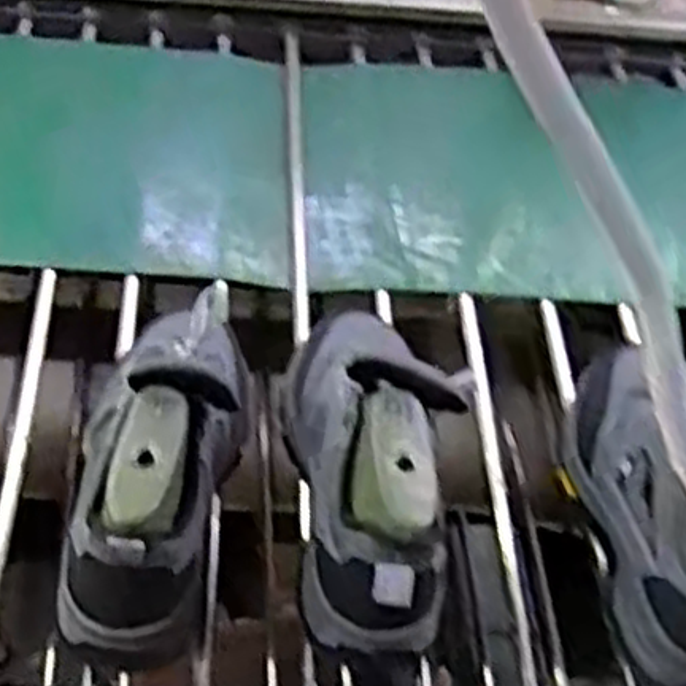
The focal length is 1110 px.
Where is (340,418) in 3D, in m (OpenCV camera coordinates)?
(-0.003, 0.051, 0.738)

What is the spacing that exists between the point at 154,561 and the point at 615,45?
0.976 m

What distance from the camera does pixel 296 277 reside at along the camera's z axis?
3.302ft

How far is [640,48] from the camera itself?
138.1 cm

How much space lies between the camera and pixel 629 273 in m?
0.287

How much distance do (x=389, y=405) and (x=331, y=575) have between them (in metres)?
0.113

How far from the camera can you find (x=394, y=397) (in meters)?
0.706

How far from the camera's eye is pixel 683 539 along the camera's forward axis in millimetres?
713

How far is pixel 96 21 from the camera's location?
1.263 m

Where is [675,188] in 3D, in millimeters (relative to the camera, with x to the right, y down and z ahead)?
(371, -169, 1332)

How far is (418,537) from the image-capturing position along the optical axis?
64.0 cm

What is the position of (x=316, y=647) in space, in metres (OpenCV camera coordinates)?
(-0.017, 0.195, 0.697)

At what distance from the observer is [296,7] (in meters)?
1.291

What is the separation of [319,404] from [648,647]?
0.273m

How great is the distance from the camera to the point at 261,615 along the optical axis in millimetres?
1244
